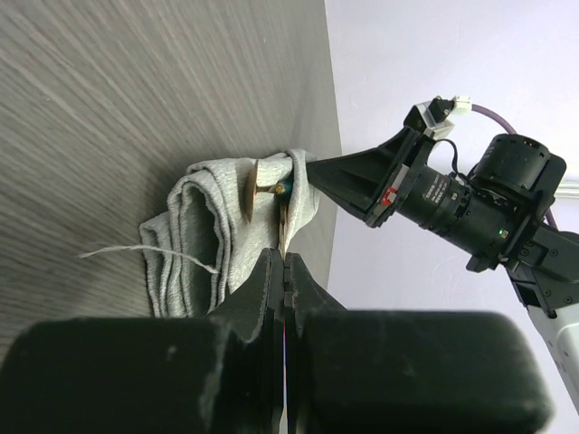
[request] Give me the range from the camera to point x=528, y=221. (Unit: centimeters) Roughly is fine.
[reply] 33 centimeters.
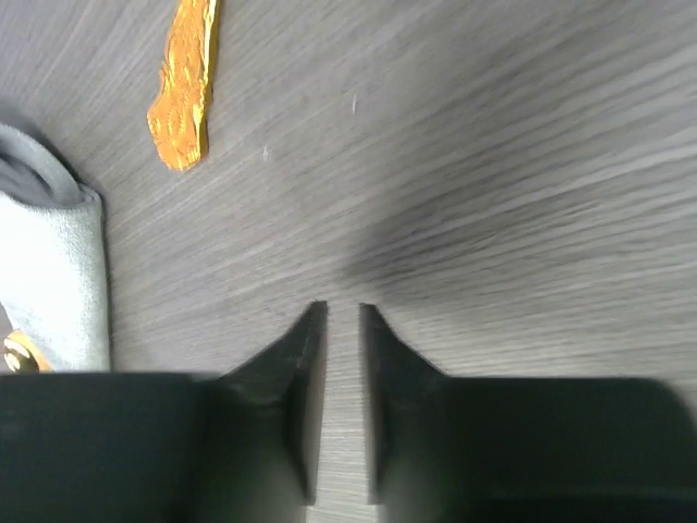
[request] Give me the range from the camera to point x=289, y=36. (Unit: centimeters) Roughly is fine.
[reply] 12 centimeters.
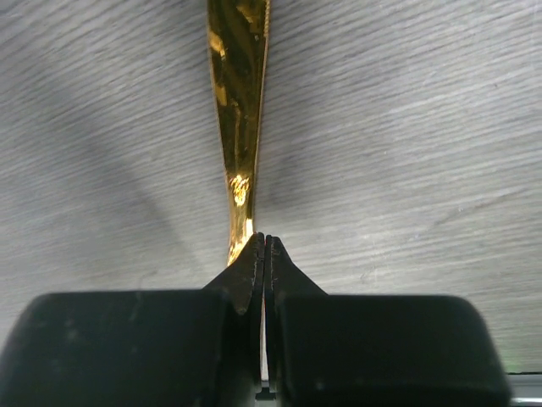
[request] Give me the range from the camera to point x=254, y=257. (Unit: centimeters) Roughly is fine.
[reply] 11 centimeters.
